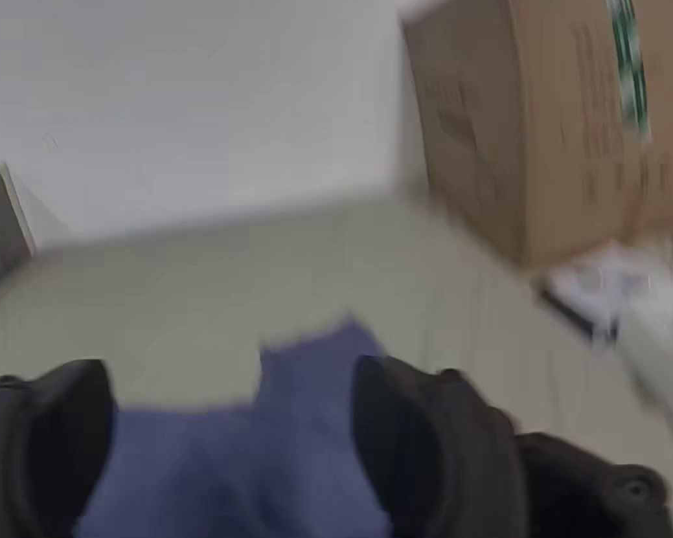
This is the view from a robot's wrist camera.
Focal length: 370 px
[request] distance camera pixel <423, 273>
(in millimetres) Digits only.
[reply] 728
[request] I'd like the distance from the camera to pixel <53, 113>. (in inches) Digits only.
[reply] 36.7
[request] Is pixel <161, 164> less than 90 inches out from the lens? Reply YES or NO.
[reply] YES
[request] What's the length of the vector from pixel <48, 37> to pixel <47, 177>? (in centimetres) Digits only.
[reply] 53.7
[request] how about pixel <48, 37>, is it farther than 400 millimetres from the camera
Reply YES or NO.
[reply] YES
